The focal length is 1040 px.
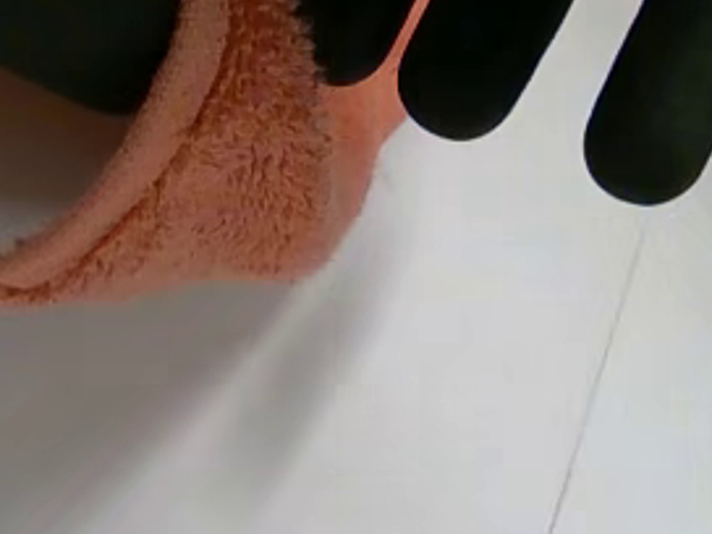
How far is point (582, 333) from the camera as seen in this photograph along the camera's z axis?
12.26 inches

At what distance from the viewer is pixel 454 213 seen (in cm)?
29.0

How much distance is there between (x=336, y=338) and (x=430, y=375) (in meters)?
0.030

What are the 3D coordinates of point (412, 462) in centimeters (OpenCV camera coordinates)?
(1.2, 4.1, 22.6)

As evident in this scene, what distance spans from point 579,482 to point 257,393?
10.6 cm

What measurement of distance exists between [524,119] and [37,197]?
215 millimetres

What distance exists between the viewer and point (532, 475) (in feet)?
0.840

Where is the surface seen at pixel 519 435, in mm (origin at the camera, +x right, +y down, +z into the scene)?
(40, 41, 260)

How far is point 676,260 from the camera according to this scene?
39.9cm

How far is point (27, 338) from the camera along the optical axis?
17.0 centimetres

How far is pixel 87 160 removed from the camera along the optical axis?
199 mm

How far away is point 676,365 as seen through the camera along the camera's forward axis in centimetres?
34.9

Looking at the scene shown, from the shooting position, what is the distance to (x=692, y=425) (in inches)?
13.17

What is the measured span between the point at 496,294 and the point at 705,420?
0.340 ft

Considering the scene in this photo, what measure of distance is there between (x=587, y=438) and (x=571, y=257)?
69 mm

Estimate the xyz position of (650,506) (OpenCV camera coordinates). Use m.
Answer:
(0.080, 0.065, 0.291)

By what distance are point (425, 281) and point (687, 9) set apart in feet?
0.497

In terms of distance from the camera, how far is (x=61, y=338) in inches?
6.89
